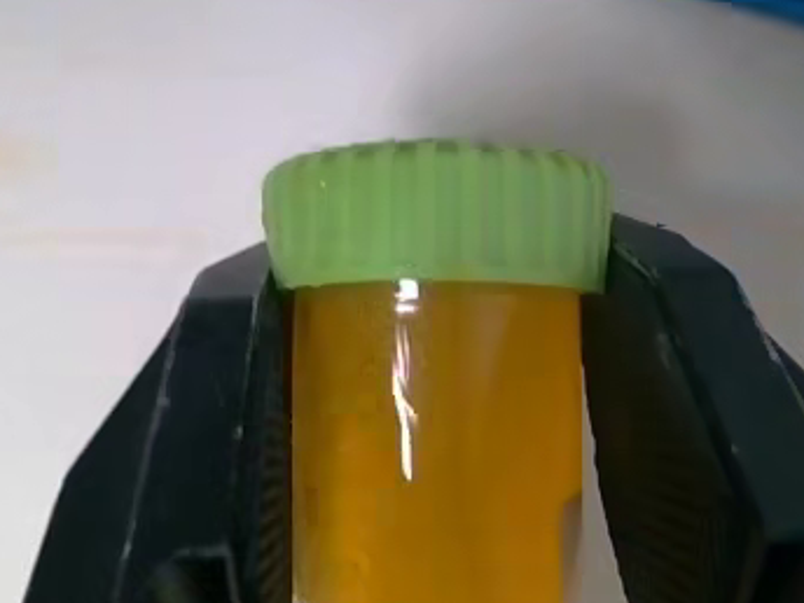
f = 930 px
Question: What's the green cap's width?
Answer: I'd say 0.5 inches.

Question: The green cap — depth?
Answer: Roughly 3.1 inches from the viewpoint.

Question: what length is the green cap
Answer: It comes to about 1.2 inches.

